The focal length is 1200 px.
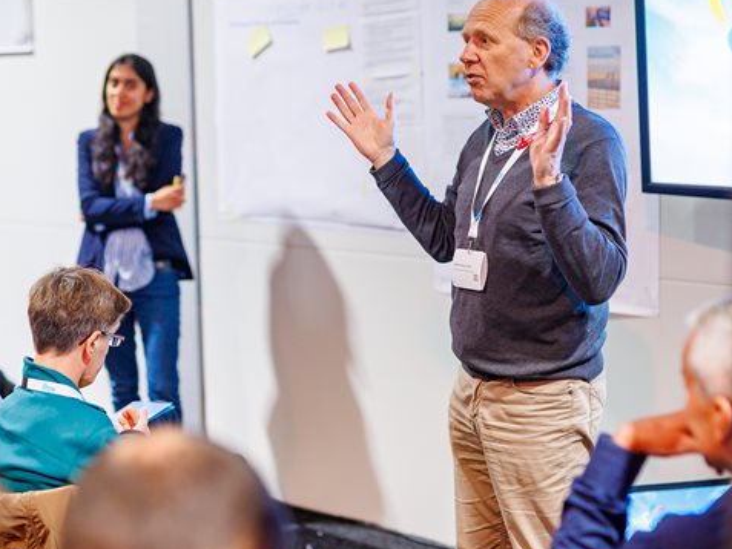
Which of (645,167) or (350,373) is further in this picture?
(350,373)

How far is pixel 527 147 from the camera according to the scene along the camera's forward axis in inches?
93.9

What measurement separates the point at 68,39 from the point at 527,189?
9.01ft

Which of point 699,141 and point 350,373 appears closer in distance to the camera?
point 699,141

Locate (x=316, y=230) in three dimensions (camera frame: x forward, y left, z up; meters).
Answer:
(3.85, 0.16, 0.14)

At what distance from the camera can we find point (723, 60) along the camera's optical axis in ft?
8.04

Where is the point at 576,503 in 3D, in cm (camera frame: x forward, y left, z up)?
(137, -24, -26)

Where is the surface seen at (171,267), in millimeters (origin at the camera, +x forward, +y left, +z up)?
(3884, 627, 22)

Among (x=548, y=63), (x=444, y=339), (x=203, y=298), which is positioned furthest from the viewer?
(x=203, y=298)

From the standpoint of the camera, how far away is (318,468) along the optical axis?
4.01 metres

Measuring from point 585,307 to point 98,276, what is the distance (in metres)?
0.96

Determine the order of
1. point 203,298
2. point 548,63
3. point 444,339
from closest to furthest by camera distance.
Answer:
point 548,63, point 444,339, point 203,298

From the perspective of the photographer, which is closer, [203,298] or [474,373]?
[474,373]

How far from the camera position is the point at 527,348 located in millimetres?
2407

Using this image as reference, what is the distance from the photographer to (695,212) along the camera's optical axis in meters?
2.91

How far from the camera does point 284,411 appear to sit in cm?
410

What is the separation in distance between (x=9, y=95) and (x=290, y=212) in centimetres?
161

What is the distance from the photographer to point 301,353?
4.00 metres

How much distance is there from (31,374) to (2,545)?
0.40 m

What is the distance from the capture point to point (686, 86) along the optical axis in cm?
252

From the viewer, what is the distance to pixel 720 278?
289 centimetres

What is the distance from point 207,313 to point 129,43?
1013mm

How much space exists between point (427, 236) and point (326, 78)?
4.07 feet
